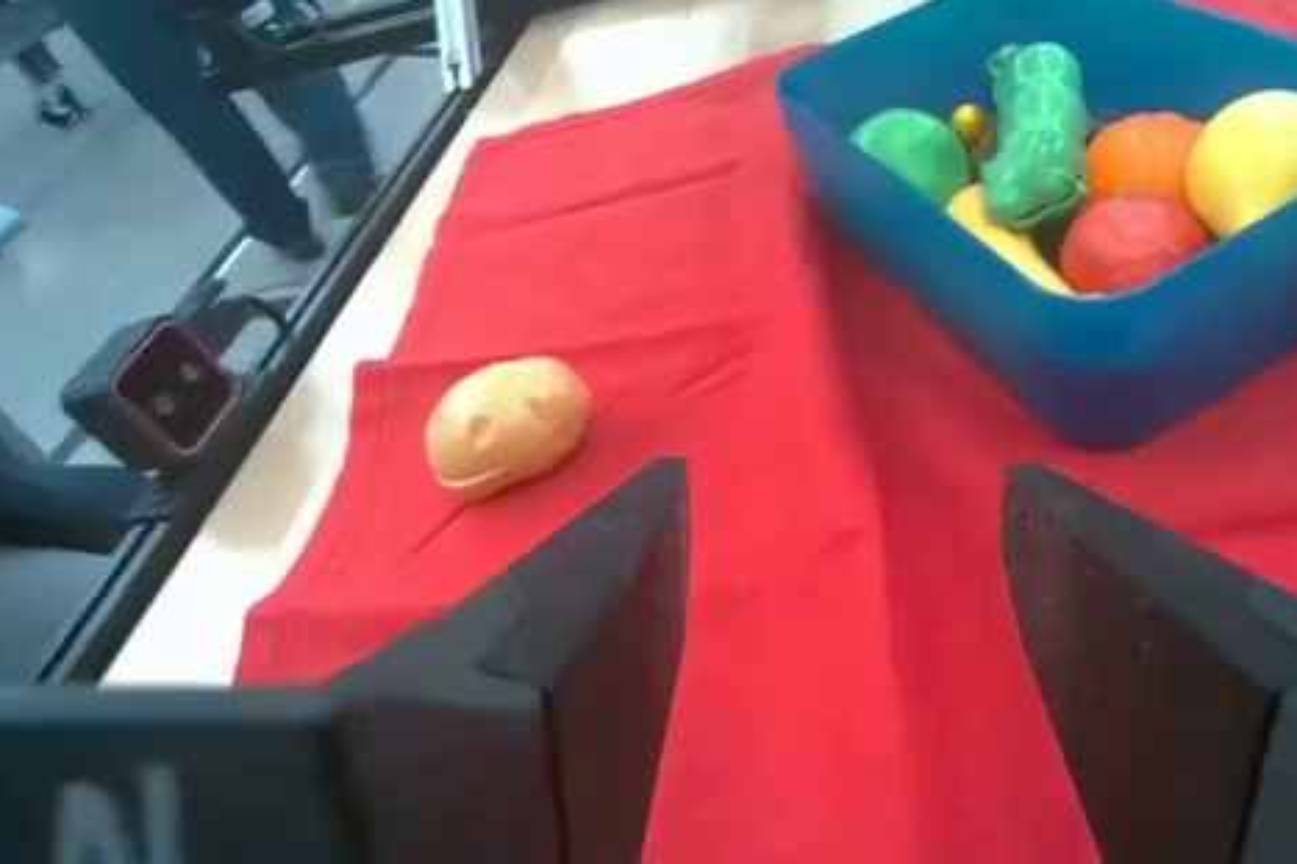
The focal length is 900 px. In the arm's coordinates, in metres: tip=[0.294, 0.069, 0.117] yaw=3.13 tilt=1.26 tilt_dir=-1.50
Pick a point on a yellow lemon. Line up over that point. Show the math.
Yellow lemon: pixel (1270, 145)
Going straight down, the gripper lands: below the image
Gap right in the image ≈ 0.117 m
Gap up in the image ≈ 0.159 m
Image right, in the arm's axes = (cos(yaw), sin(yaw)) = (cos(3.13), sin(3.13)) = (-1.000, 0.012)
Image up, in the arm's axes = (-sin(yaw), cos(yaw)) = (-0.012, -1.000)
Move = gap right × image right + gap up × image up = 0.117 × (-1.000, 0.012) + 0.159 × (-0.012, -1.000) = (-0.119, -0.158) m
Goal = tip + move = (0.294, 0.069) + (-0.119, -0.158) = (0.175, -0.089) m
Distance to move = √((-0.119)² + (-0.158)²) = 0.198 m
Lined up to begin with (within 0.02 m)? 0.198 ≥ 0.02, so no
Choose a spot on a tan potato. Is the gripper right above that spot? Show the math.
Tan potato: pixel (512, 415)
Going straight down, the gripper lands: below the image
Gap right in the image ≈ -0.125 m
Gap up in the image ≈ 0.149 m
Image right, in the arm's axes = (cos(yaw), sin(yaw)) = (cos(3.13), sin(3.13)) = (-1.000, 0.012)
Image up, in the arm's axes = (-sin(yaw), cos(yaw)) = (-0.012, -1.000)
Move = gap right × image right + gap up × image up = -0.125 × (-1.000, 0.012) + 0.149 × (-0.012, -1.000) = (0.123, -0.150) m
Goal = tip + move = (0.294, 0.069) + (0.123, -0.150) = (0.417, -0.081) m
Distance to move = √(0.123² + (-0.150)²) = 0.194 m
Lined up (within 0.02 m)? 0.194 ≥ 0.02, so no
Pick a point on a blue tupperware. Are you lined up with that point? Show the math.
Blue tupperware: pixel (1117, 362)
Going straight down, the gripper lands: below the image
Gap right in the image ≈ 0.058 m
Gap up in the image ≈ 0.104 m
Image right, in the arm's axes = (cos(yaw), sin(yaw)) = (cos(3.13), sin(3.13)) = (-1.000, 0.012)
Image up, in the arm's axes = (-sin(yaw), cos(yaw)) = (-0.012, -1.000)
Move = gap right × image right + gap up × image up = 0.058 × (-1.000, 0.012) + 0.104 × (-0.012, -1.000) = (-0.059, -0.103) m
Goal = tip + move = (0.294, 0.069) + (-0.059, -0.103) = (0.235, -0.034) m
Distance to move = √((-0.059)² + (-0.103)²) = 0.119 m
Lined up (within 0.02 m)? 0.119 ≥ 0.02, so no
